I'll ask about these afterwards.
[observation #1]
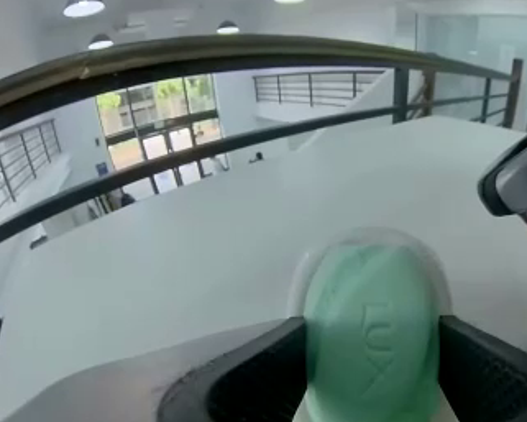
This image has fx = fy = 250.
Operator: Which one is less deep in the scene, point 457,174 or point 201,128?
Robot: point 457,174
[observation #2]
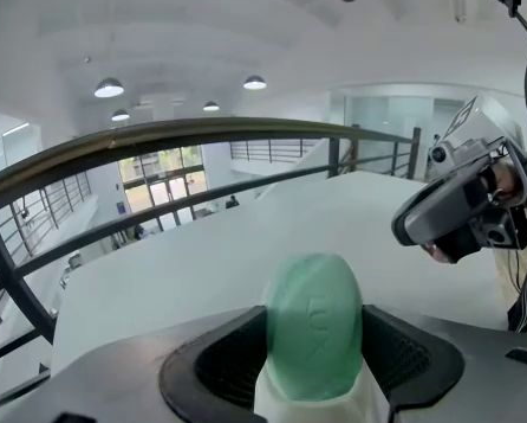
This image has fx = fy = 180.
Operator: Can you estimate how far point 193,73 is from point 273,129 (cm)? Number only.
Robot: 546.7
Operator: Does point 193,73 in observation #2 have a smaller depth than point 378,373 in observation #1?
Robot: No
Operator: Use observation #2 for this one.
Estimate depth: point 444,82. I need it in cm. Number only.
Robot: 166.9
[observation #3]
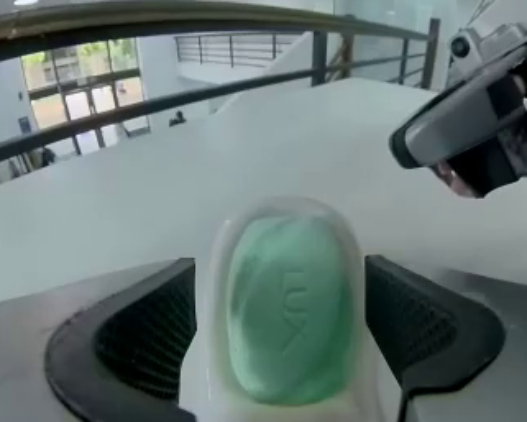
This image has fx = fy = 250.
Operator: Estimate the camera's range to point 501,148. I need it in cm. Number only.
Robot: 12.7
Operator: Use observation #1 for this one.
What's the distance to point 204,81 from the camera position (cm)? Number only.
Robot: 589.3
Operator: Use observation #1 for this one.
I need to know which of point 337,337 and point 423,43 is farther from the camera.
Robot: point 423,43
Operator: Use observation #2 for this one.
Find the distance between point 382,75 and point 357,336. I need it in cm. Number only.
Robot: 418.5
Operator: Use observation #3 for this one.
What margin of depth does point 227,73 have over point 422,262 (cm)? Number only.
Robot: 473.1
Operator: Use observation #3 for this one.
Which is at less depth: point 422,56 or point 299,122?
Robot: point 299,122
